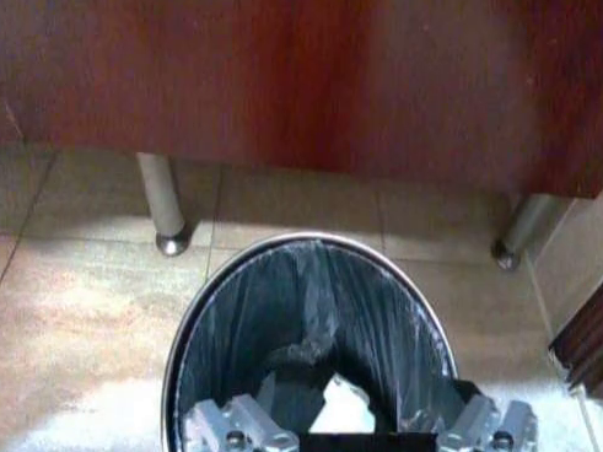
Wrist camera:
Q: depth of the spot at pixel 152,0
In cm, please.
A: Approximately 40.2 cm.
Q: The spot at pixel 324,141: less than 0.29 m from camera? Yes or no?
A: No.
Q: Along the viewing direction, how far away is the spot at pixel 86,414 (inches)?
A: Approximately 21.5 in.
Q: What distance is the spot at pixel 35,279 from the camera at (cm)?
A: Approximately 64.3 cm.
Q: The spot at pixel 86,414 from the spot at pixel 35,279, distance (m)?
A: Approximately 0.201 m.
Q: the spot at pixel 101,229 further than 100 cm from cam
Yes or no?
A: No.
